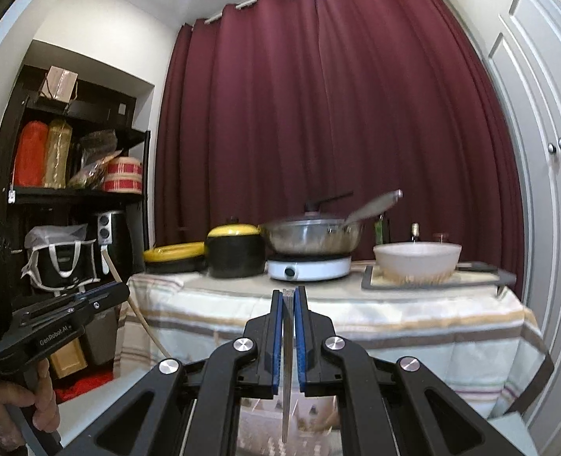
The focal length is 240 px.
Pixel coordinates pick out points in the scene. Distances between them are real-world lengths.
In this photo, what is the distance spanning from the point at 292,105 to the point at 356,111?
0.297m

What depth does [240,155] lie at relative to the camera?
1.129 metres

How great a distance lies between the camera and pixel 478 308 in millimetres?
342

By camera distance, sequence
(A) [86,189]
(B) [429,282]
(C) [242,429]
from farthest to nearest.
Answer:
1. (A) [86,189]
2. (B) [429,282]
3. (C) [242,429]

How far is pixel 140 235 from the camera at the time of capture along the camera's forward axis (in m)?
1.088

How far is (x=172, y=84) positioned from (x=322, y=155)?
103.5cm

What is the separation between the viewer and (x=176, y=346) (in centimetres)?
61.8

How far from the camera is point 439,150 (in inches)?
30.71

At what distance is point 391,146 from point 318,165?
0.331 metres

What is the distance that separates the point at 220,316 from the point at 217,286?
0.142 metres

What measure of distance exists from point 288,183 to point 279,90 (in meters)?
0.458

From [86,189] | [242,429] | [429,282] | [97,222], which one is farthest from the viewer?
[97,222]

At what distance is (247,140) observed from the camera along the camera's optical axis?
112.6cm

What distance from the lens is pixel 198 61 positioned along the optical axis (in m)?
1.163

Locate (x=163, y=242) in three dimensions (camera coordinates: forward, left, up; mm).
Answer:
(1202, 639, -74)

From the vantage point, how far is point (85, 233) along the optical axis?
854 mm

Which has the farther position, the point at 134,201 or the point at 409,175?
the point at 134,201

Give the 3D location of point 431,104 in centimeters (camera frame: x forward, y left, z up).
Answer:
(76.3, -62.4, 52.7)

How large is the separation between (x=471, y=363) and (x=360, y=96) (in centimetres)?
100.7

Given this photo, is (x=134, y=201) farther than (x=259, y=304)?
Yes

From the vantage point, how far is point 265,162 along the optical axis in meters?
1.093

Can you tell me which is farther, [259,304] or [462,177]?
[462,177]

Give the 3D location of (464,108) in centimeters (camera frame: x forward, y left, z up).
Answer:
(64.7, -71.1, 47.9)
